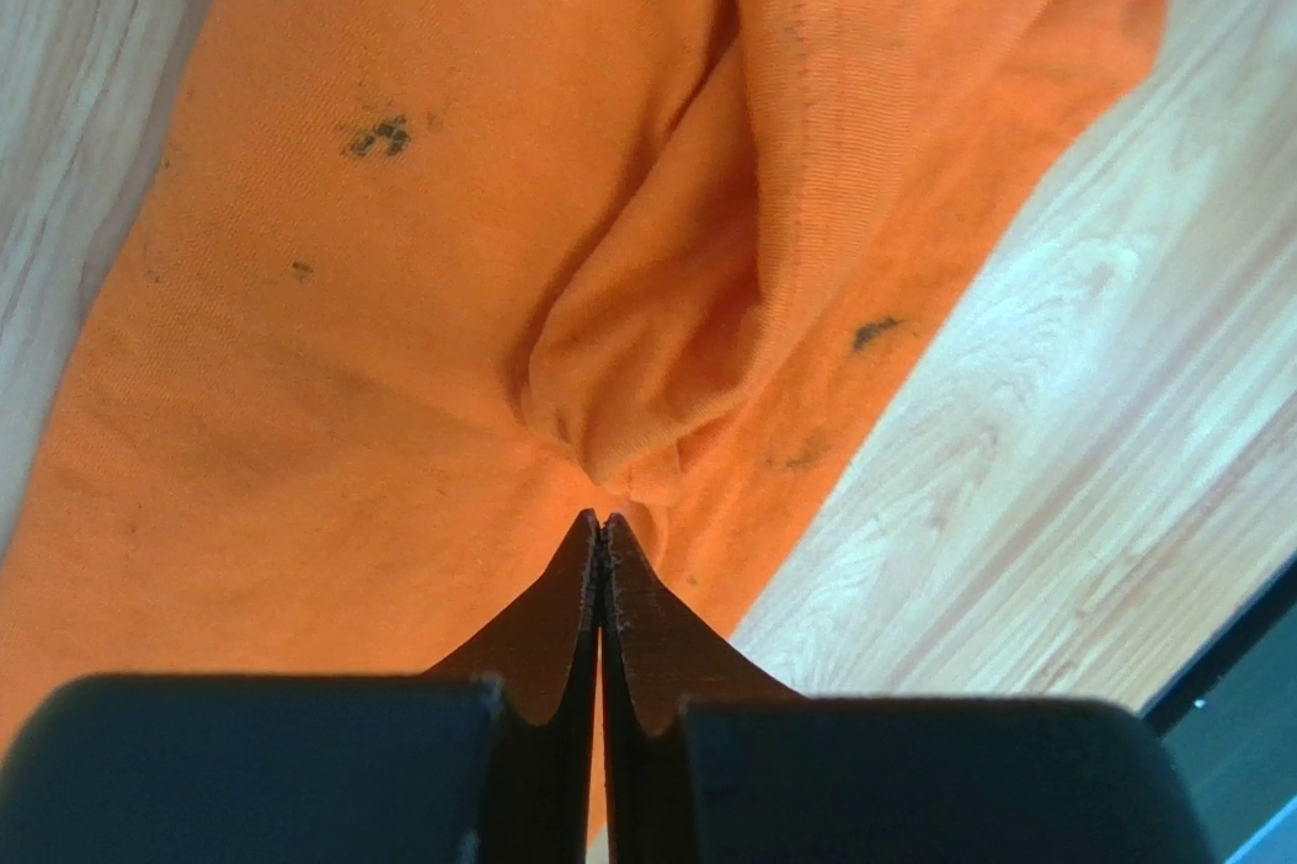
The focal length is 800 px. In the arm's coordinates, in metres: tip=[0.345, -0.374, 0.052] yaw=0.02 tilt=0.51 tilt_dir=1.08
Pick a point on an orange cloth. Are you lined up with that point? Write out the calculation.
Orange cloth: at (569, 225)
Where the gripper would land: (574, 478)
Error right in the image ~ 0.001 m
Error up in the image ~ 0.051 m
Image right, in the arm's axes = (cos(yaw), sin(yaw)) = (cos(0.02), sin(0.02)) = (1.000, 0.020)
Image up, in the arm's axes = (-sin(yaw), cos(yaw)) = (-0.020, 1.000)
Move = error right * image right + error up * image up = 0.001 * (1.000, 0.020) + 0.051 * (-0.020, 1.000) = (0.000, 0.051) m
New position = tip + move = (0.345, -0.374) + (0.000, 0.051) = (0.345, -0.323) m
Length of the move = sqrt(0.000**2 + 0.051**2) = 0.051 m
Lined up (within 0.02 m)? 0.051 >= 0.02, so no
